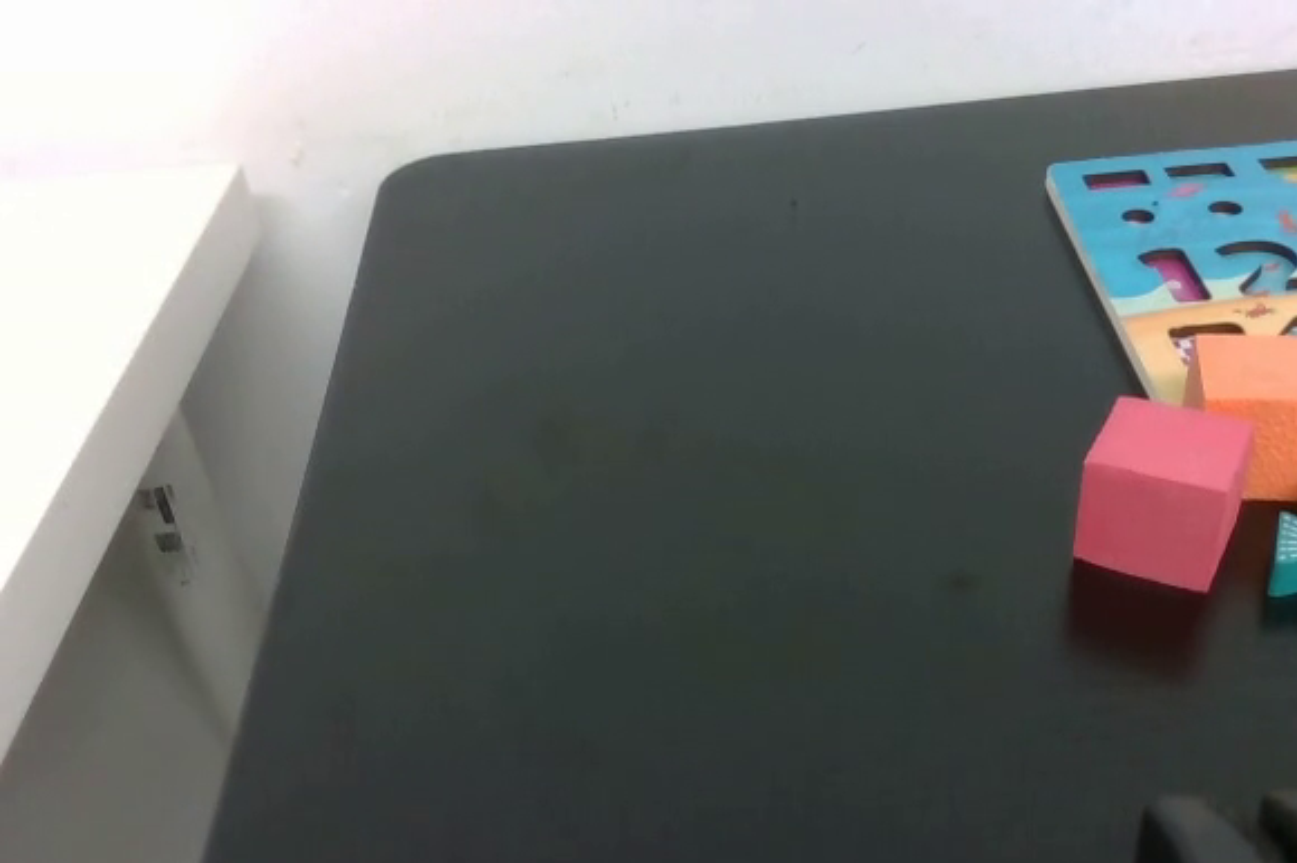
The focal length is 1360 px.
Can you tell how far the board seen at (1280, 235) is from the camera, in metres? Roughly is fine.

0.45 m

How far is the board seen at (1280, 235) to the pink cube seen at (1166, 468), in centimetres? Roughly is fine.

17 cm

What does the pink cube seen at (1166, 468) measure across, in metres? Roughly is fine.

0.04 m

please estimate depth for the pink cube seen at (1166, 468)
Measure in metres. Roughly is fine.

0.32 m

